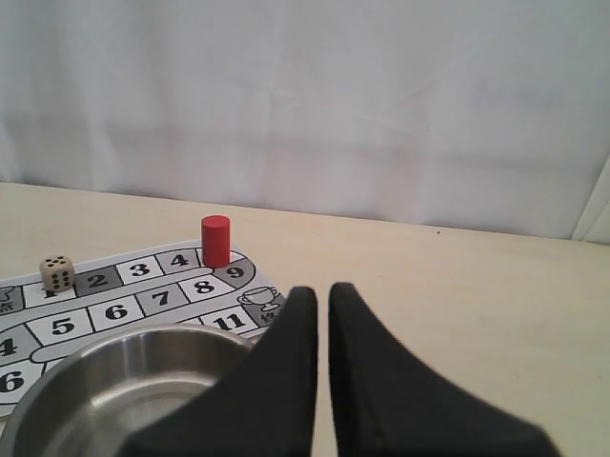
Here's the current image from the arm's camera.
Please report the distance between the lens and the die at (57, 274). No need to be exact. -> 490 millimetres
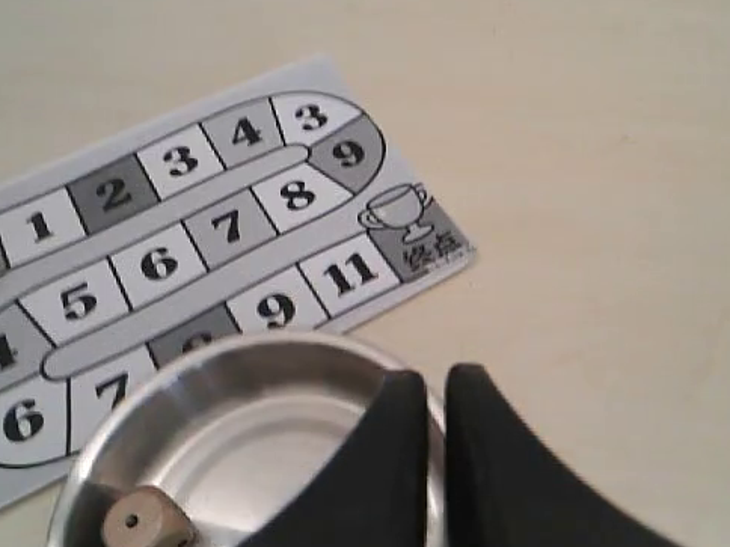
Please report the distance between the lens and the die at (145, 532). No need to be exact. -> 331 millimetres
